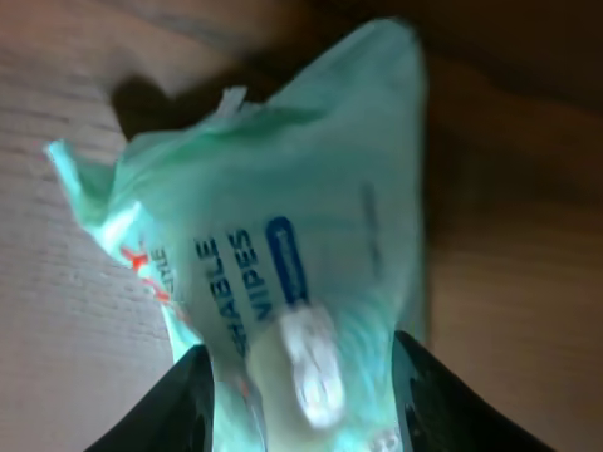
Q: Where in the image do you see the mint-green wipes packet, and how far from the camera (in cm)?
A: x=270, y=239, 8.9cm
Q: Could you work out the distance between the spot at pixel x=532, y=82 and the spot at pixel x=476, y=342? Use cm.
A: 7.8
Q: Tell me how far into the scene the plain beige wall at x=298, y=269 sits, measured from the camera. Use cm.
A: not in the image
